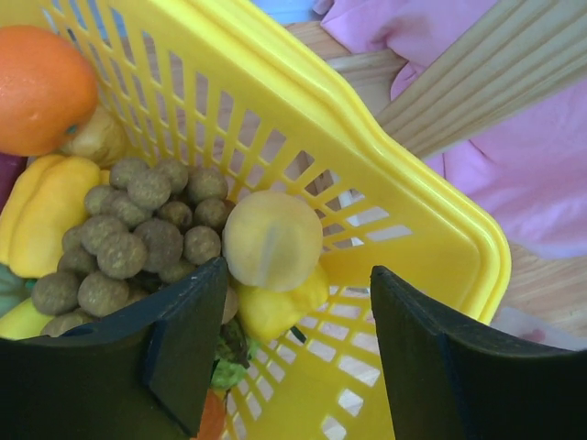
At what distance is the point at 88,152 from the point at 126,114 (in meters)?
0.041

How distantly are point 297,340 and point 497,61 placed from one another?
0.713 ft

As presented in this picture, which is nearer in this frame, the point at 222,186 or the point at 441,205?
the point at 441,205

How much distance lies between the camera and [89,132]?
257 millimetres

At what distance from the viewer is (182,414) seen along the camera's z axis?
0.092 m

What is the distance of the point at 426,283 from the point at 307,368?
9.9cm

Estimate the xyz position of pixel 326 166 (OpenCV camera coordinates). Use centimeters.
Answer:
(1.3, -2.8, 17.5)

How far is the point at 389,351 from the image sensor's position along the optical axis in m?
0.110

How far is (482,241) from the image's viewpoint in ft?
0.513

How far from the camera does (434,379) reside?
0.074 metres

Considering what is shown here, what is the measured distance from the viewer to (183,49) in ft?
0.519

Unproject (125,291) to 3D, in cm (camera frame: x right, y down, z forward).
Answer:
(-8.5, 3.3, 17.3)

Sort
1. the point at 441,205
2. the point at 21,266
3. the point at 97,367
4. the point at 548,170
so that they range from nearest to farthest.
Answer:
the point at 97,367 < the point at 441,205 < the point at 21,266 < the point at 548,170

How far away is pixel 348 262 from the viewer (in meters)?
0.257

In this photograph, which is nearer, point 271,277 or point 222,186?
point 271,277

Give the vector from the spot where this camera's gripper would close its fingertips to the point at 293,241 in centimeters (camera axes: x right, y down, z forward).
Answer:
(-0.2, -0.8, 5.2)

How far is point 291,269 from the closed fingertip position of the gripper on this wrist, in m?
0.058

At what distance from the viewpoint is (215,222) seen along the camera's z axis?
0.218 m

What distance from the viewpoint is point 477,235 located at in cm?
15.7

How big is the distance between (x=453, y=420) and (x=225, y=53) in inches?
5.76

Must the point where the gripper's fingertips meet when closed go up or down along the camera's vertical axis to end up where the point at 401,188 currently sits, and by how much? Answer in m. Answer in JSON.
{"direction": "up", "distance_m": 0.034}

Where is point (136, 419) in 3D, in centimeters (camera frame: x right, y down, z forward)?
(-3.3, 3.9, 7.1)

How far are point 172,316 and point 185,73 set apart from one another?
134mm

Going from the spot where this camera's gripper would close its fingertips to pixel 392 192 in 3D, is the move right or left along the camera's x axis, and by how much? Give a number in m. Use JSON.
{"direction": "right", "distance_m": 0.043}

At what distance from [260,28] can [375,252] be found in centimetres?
14.1

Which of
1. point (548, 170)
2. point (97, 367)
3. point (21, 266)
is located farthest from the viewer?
point (548, 170)

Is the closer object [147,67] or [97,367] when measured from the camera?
[97,367]
